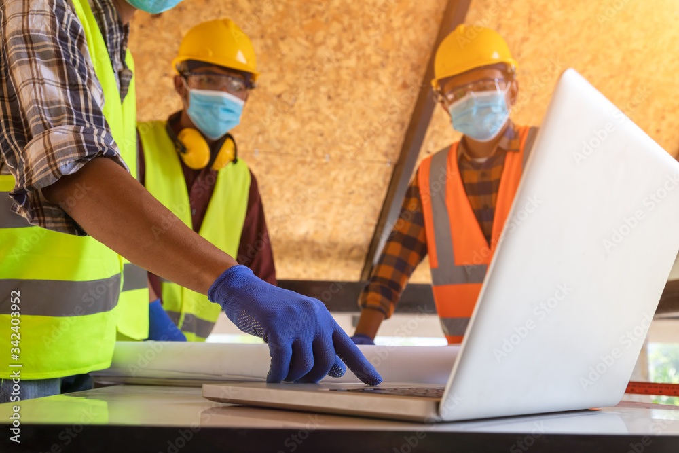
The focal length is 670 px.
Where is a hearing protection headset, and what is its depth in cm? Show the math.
Pixel: (201, 147)
Endpoints: (165, 128), (235, 161)
Span in the image = sqrt((235 - 165)^2 + (161 - 128)^2) = 77 px
True span ≈ 21.0 cm
Distance from the camera = focal length * true span / span in the image = 670 * 21.0 / 77 = 182.7 cm
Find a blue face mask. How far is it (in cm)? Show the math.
Pixel: (480, 115)
Endpoints: (451, 121), (508, 108)
Span in the image = sqrt((508 - 451)^2 + (121 - 108)^2) = 58 px
True span ≈ 15.7 cm
Distance from the camera = focal length * true span / span in the image = 670 * 15.7 / 58 = 181.4 cm
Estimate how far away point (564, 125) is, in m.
0.61
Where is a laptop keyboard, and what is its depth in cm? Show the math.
Pixel: (400, 391)
Endpoints: (332, 390), (442, 392)
Span in the image = sqrt((442 - 332)^2 + (392 - 390)^2) = 110 px
True span ≈ 11.8 cm
Distance from the camera = focal length * true span / span in the image = 670 * 11.8 / 110 = 71.9 cm
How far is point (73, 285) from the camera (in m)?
0.98
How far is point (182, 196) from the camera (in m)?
1.76
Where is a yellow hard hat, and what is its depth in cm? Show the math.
Pixel: (218, 47)
Endpoints: (181, 40), (254, 53)
Span in the image = sqrt((254 - 181)^2 + (53 - 40)^2) = 74 px
True span ≈ 20.6 cm
Distance from the camera = focal length * true span / span in the image = 670 * 20.6 / 74 = 186.5 cm
